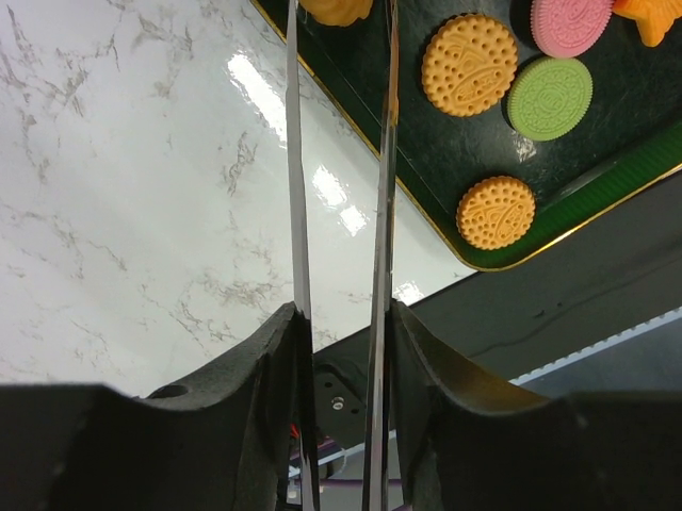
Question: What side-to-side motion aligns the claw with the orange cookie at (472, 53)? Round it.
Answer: right 6 cm

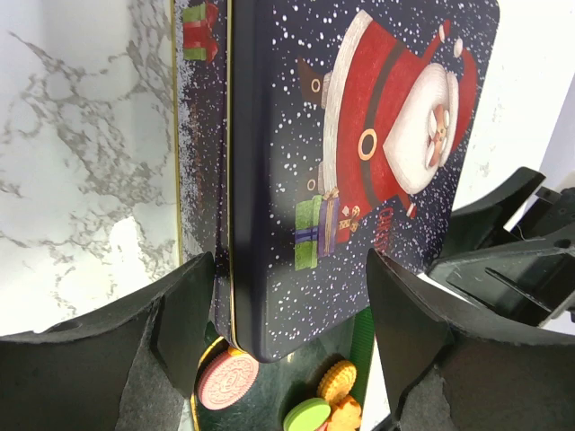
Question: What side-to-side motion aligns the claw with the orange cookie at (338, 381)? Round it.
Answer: right 4 cm

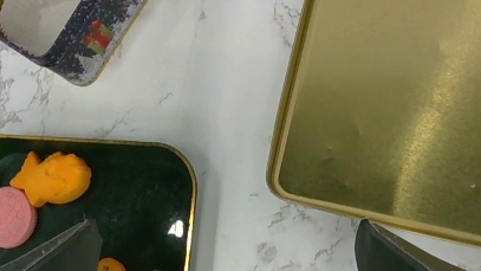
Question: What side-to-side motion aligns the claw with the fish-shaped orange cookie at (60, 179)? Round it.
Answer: left 11 cm

